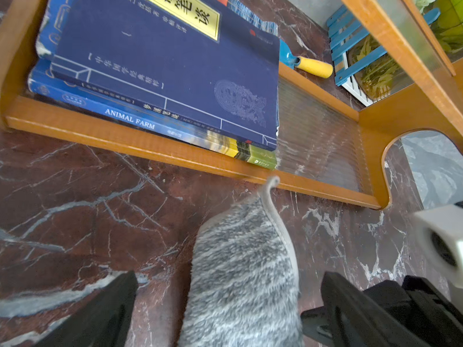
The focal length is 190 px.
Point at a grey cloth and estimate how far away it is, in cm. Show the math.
Location: (244, 291)
Edges: (192, 261), (296, 261)
Apparent size = 296 - 192 = 104 px
Physical size: about 7.9 cm
Distance from the camera = focal length * physical size / apparent size = 190 * 7.9 / 104 = 14.4 cm
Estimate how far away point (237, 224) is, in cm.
15.7
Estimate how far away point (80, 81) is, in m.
0.122
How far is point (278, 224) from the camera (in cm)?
14.7
